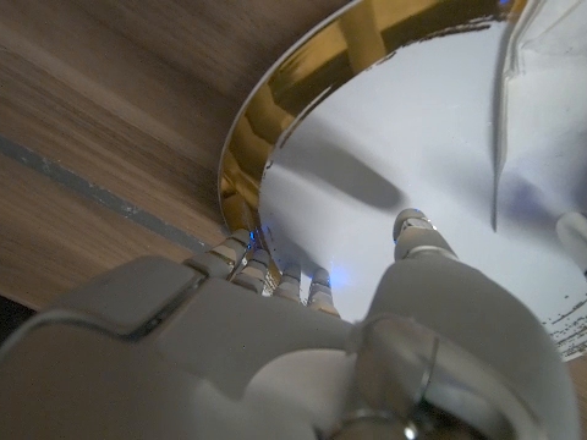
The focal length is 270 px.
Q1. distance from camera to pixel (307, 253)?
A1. The camera is 15.4 cm from pixel (307, 253).

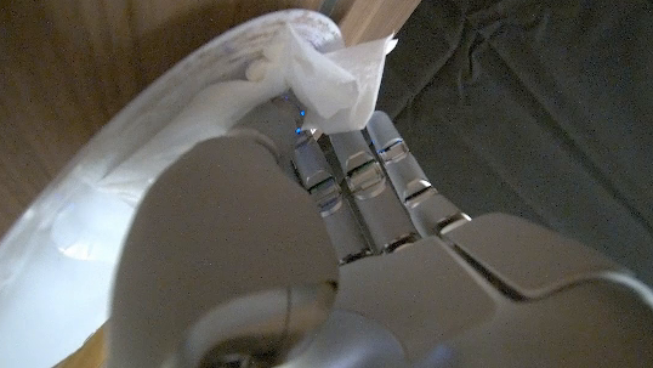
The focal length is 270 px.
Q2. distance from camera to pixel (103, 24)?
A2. The camera is 6.4 cm from pixel (103, 24).

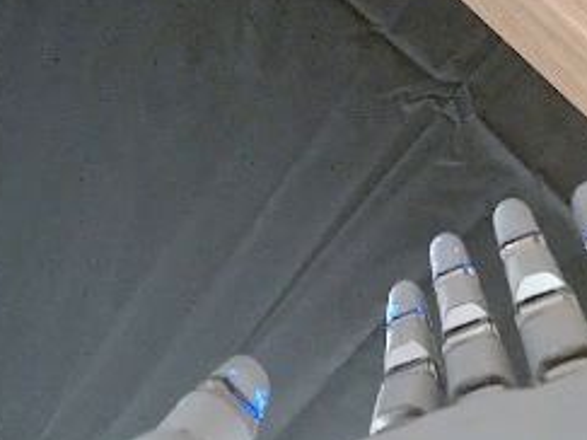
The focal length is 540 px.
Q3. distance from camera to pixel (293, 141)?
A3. The camera is 64.8 cm from pixel (293, 141).

